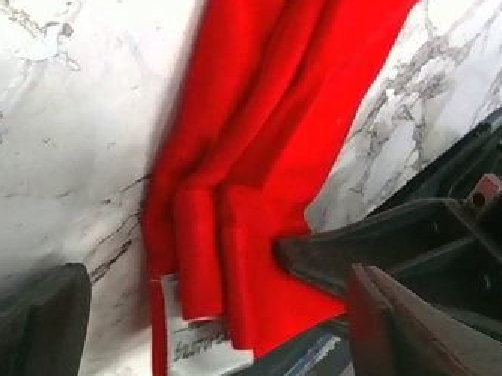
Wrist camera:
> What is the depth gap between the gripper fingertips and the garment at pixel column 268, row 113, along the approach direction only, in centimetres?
~4.8 cm
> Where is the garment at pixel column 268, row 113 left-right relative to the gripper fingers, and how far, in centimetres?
right 1.5 cm
